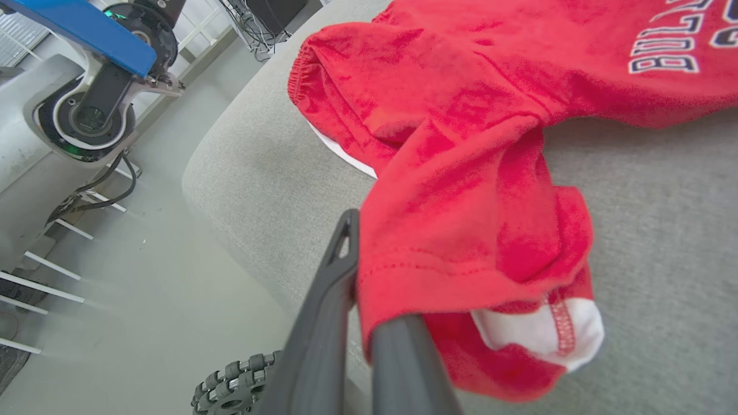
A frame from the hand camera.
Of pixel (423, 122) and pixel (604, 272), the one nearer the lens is pixel (604, 272).
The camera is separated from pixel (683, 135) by 13.0 cm.
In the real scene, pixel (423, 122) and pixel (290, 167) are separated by 15.8 cm, point to point.
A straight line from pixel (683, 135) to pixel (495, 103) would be 8.1 cm long.
